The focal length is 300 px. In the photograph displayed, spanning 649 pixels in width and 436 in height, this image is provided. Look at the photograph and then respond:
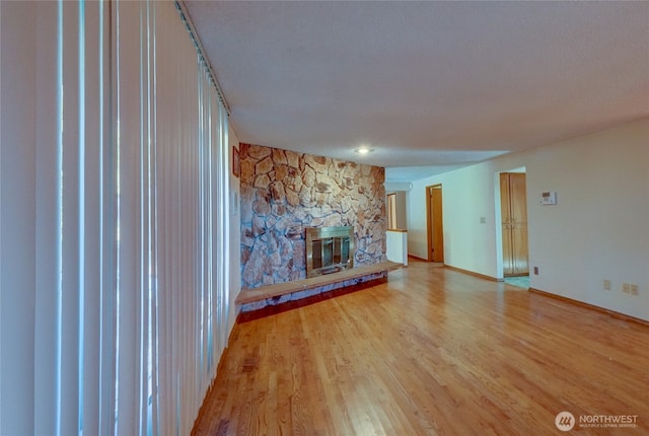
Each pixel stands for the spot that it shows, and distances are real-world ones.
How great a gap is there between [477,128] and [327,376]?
115 inches

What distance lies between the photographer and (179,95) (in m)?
1.39

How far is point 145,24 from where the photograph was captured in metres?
1.03

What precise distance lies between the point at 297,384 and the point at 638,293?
3.74 m

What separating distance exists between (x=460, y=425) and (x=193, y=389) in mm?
1488

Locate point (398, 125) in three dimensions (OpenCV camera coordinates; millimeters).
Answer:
(772, -975, 3143)

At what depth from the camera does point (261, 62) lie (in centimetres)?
184

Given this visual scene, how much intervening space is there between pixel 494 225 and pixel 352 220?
96.9 inches

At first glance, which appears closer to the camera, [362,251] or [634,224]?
[634,224]

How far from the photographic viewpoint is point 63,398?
646 mm

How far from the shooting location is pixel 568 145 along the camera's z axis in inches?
156

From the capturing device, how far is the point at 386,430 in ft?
5.39

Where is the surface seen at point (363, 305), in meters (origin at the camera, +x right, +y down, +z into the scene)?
(0.52, 1.16, 3.96)

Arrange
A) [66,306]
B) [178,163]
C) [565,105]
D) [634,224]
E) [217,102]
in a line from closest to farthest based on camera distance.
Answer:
[66,306] < [178,163] < [217,102] < [565,105] < [634,224]

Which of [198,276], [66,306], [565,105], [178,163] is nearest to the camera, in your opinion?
[66,306]

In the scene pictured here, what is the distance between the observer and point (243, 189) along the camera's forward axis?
3783 mm

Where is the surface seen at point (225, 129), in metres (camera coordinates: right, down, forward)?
(-0.86, -0.77, 2.61)

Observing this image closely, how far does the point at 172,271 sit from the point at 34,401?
2.42 feet

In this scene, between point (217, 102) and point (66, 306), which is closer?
point (66, 306)

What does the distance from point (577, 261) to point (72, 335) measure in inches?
196

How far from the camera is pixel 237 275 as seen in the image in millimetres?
3492

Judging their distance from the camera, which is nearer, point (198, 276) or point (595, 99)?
point (198, 276)

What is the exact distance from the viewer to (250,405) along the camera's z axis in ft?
6.15
